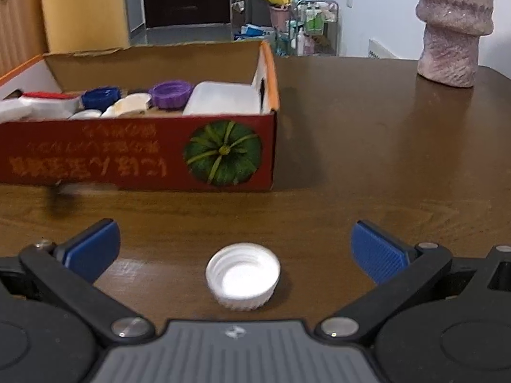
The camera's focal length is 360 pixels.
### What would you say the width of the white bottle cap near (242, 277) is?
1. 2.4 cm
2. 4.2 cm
2

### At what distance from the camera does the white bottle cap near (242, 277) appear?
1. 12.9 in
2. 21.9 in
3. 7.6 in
3

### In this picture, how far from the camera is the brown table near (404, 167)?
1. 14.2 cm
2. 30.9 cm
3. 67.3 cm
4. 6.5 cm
2

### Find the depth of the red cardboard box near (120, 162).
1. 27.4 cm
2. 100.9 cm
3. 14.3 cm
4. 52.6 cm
1

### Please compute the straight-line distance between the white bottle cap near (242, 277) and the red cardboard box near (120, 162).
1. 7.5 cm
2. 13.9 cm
2

